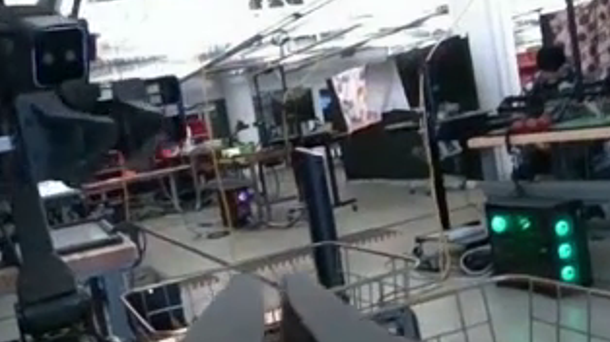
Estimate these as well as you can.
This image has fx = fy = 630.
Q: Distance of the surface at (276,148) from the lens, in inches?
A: The depth is 234.6 in.
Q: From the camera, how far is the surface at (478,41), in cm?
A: Around 562.0 cm.
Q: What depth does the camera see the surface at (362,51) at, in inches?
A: That's 245.6 in.
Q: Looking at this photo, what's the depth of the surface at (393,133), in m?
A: That's 5.751 m.
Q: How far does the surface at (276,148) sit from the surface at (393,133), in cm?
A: That's roughly 105.4 cm.
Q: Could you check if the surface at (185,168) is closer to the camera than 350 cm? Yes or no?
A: No.
